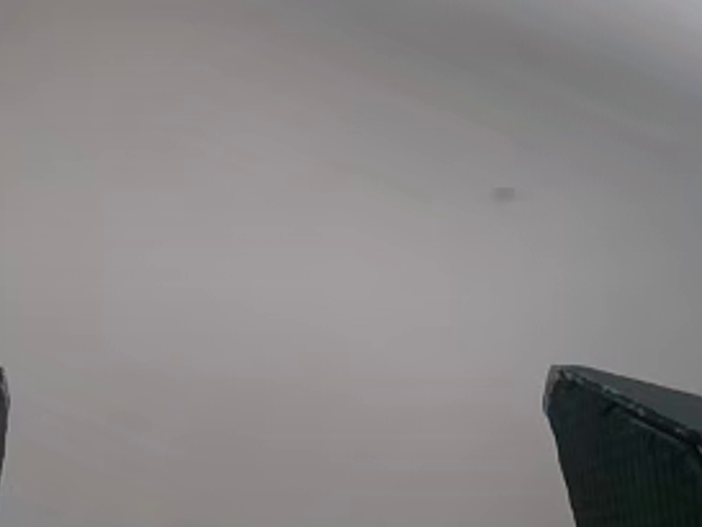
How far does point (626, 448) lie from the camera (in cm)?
9.1

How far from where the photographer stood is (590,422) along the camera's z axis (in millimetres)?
99

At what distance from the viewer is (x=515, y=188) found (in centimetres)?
20.9

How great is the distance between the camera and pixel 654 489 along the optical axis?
0.280 feet

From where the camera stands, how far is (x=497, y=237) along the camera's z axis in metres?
0.197
